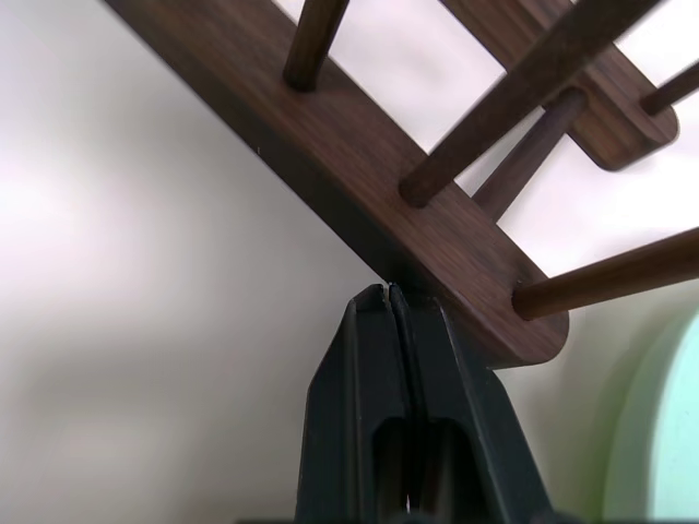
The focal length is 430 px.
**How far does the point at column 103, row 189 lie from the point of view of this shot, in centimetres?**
10.0 centimetres

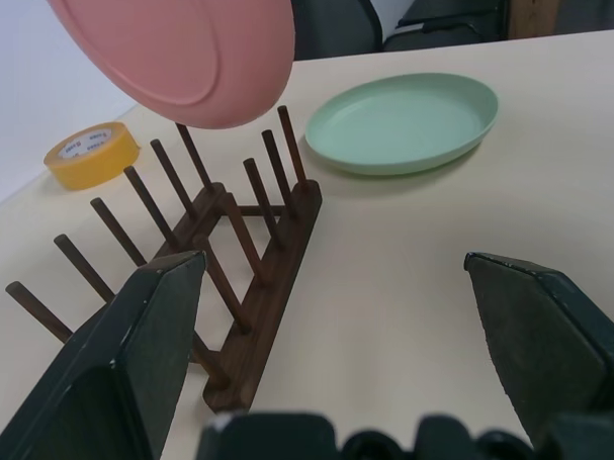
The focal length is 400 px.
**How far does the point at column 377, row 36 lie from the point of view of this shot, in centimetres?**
108.4 centimetres

